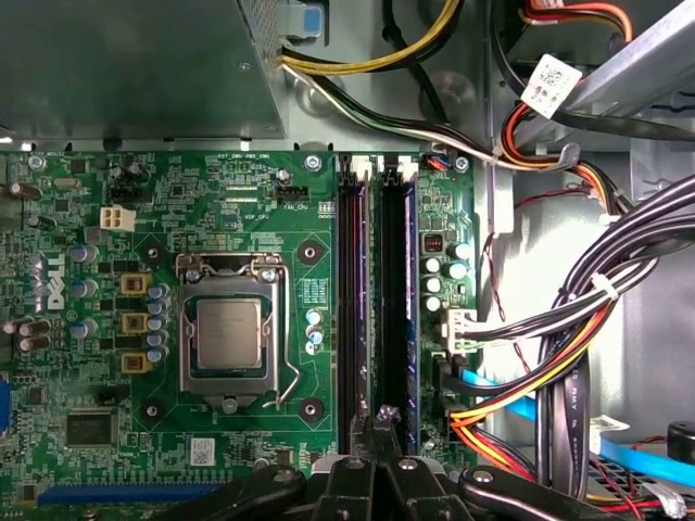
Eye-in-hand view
Input: Please tell me the depth of the motherboard @ 217,195 as seen from the camera. Report lengths in millimeters.
Output: About 209 mm.
Input: how far away is the spot at 632,94 from the camera in this shot
Report lengths in millimeters.
Output: Around 135 mm.
Input: Compare the depth of the processor socket @ 230,331 and the spot at 645,250; which is closer to the camera?
Output: I'd say the spot at 645,250.
Input: How far apart are the processor socket @ 230,331 and the motherboard @ 217,195 in real space, point to point? Report lengths in millimeters.
Output: About 66 mm apart.
Input: In this picture, how far from the camera is the spot at 380,223? Report lengths in millimeters.
Output: It's 204 mm away.
Input: Compute the depth of the spot at 286,186 in camera coordinates. Report lengths in millimeters.
Output: Close to 207 mm.
Input: What distance is there between the spot at 380,223 and the spot at 308,99? Report lengths in millimeters.
Output: They're about 77 mm apart.
